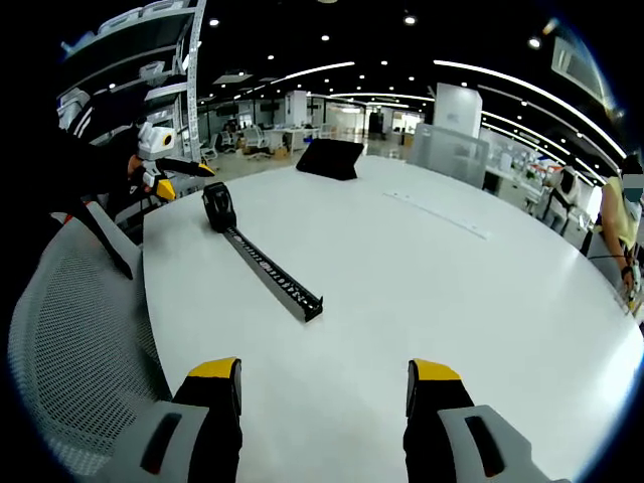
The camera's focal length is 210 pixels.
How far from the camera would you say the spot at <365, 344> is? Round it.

around 20 cm

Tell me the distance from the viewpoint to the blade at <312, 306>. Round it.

around 22 cm

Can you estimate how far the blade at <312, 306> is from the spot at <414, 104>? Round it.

around 648 cm

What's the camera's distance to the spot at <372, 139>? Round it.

around 486 cm

